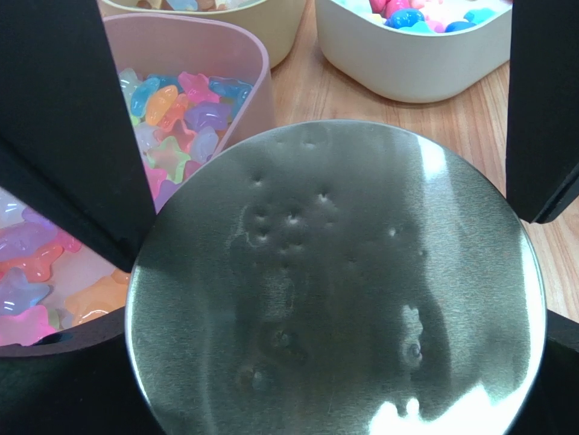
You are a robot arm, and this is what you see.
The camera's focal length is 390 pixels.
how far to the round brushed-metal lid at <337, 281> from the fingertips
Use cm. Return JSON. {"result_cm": 7.7}
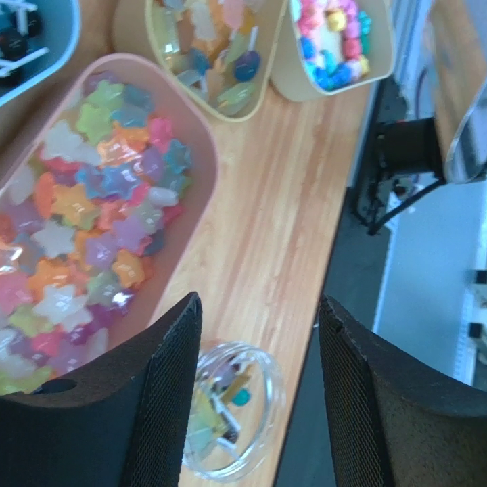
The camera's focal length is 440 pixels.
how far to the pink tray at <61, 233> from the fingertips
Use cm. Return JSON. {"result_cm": 13.0}
